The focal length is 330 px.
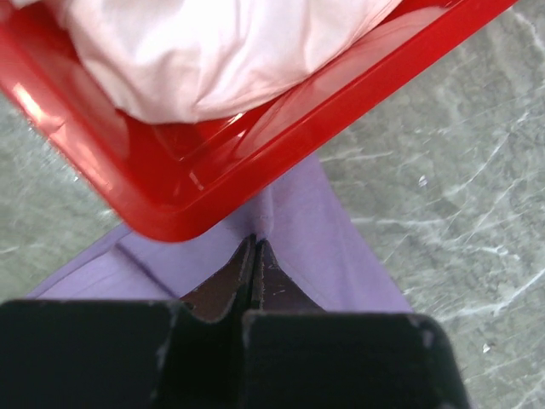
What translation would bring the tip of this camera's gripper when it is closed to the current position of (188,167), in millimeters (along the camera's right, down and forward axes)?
(-41, -40, 40)

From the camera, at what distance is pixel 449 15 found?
5.17 inches

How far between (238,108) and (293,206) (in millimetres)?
71

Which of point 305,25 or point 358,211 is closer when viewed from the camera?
point 305,25

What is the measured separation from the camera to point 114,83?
154mm

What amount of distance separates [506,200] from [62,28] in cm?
30.3

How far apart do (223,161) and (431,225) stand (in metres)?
0.163

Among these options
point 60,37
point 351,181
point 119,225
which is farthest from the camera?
point 351,181

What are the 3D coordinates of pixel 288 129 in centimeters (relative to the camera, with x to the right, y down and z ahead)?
(0.6, -2.9, 12.5)

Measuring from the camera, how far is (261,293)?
0.087 m

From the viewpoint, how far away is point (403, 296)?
0.257 meters

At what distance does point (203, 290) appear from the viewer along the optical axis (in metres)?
0.088

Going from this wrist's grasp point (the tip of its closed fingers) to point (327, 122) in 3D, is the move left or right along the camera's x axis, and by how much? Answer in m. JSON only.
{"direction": "right", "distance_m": 0.027}

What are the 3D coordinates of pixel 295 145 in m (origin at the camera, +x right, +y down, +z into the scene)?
(0.009, -0.023, 0.126)

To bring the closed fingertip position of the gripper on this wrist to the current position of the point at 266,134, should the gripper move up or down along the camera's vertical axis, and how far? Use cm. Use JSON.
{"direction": "up", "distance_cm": 5.4}

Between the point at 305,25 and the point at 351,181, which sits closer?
the point at 305,25

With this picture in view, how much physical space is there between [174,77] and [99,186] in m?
0.071

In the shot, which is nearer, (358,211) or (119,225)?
(119,225)

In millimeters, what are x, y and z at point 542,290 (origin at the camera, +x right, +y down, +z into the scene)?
(238, 73, 289)

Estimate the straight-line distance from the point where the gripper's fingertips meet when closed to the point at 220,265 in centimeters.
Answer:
7.4

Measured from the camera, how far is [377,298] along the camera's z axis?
250 millimetres

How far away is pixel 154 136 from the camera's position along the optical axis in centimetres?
17.9

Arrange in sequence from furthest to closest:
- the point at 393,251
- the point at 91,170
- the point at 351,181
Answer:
the point at 393,251
the point at 351,181
the point at 91,170

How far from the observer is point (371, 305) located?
250 mm

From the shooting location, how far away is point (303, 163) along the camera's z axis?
8.29 inches

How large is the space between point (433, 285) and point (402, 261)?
1.50 inches

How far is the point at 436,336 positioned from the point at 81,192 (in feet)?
0.654
